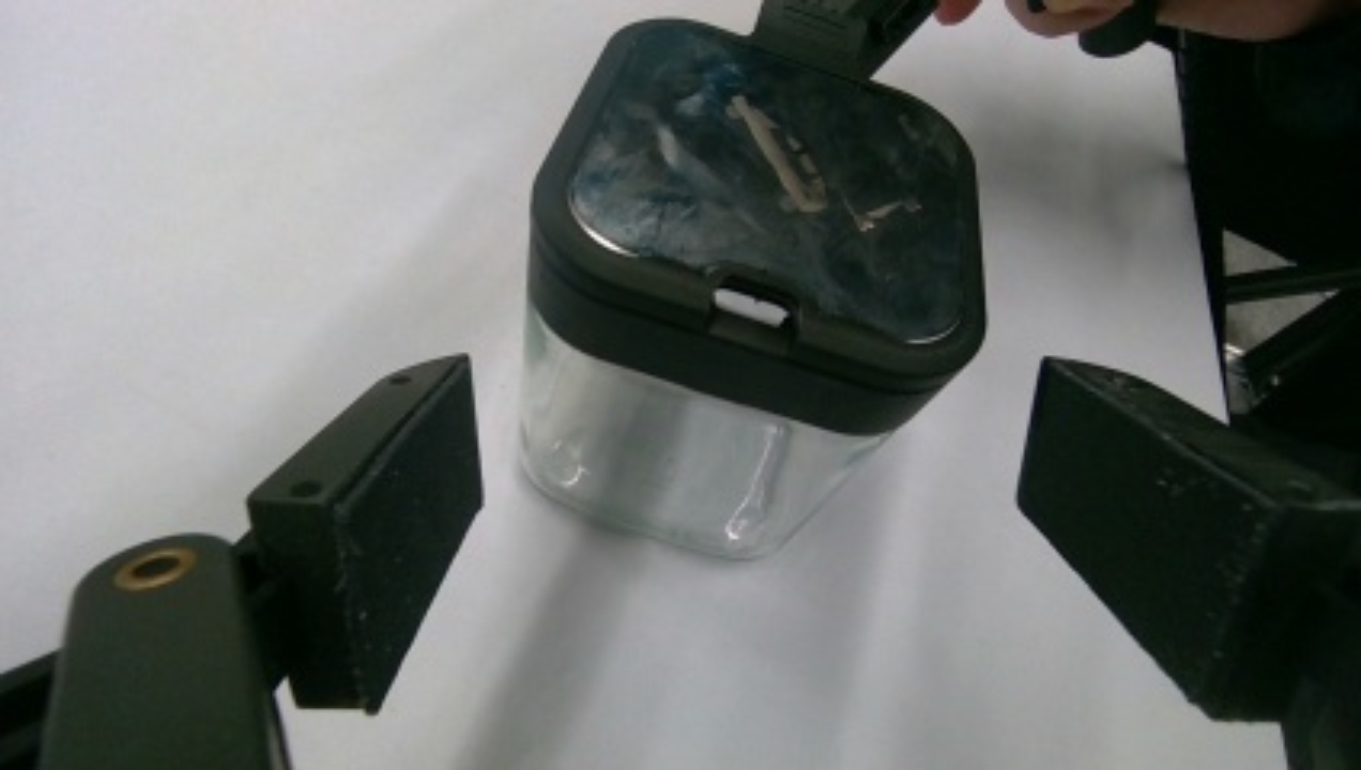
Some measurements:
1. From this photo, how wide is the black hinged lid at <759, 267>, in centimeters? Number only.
7.1
